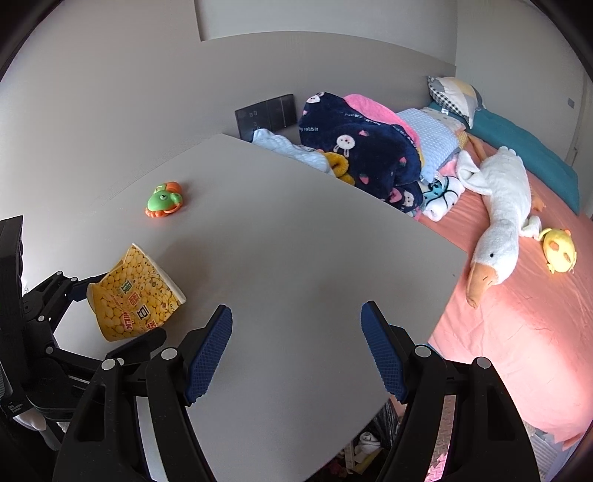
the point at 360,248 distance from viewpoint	0.209 m
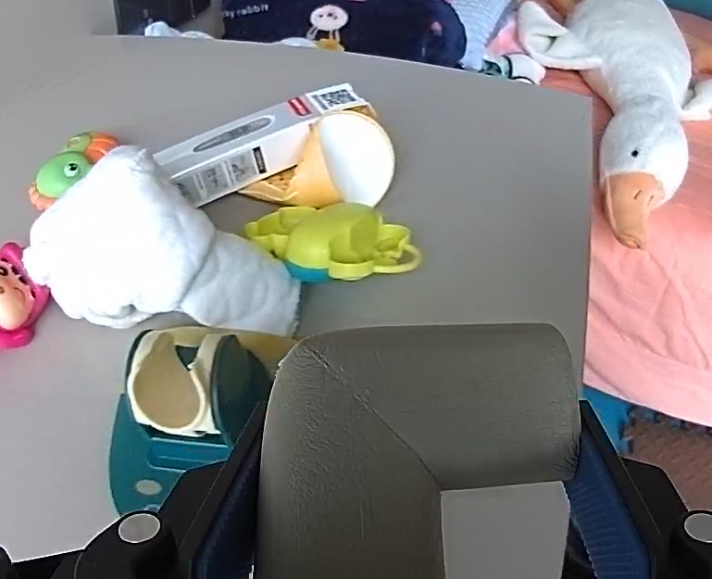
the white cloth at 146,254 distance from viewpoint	0.206 m
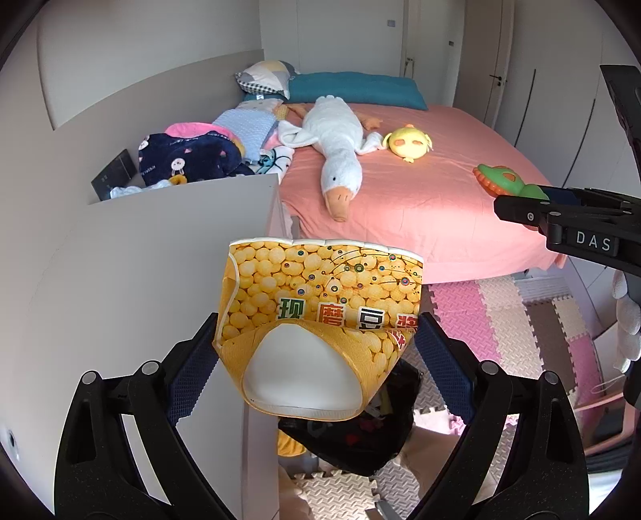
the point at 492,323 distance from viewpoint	0.935 m
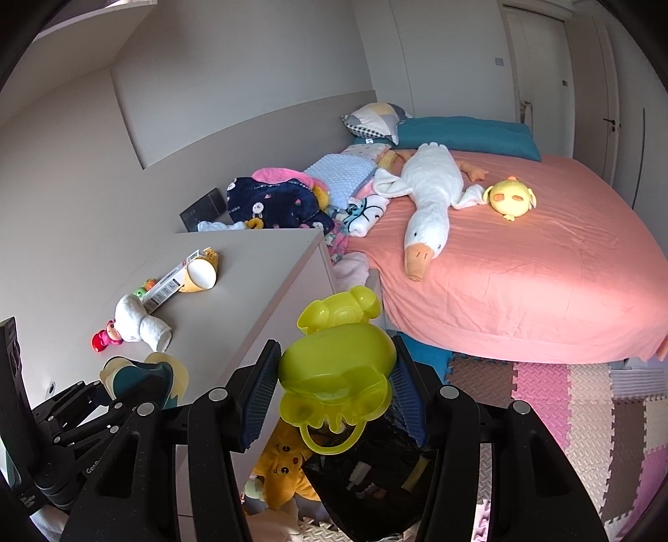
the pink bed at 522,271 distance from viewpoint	0.626 m
